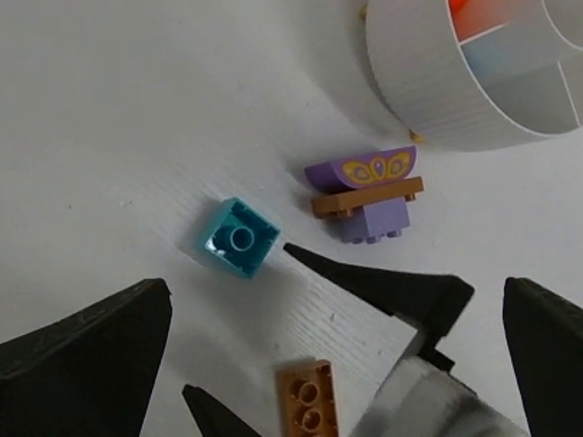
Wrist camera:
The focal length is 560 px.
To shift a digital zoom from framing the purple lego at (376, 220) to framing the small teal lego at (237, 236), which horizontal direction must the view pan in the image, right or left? left
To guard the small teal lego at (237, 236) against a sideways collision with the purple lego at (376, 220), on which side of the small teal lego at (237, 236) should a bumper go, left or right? right
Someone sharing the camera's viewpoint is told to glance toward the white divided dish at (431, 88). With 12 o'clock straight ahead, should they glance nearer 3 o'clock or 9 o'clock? 3 o'clock
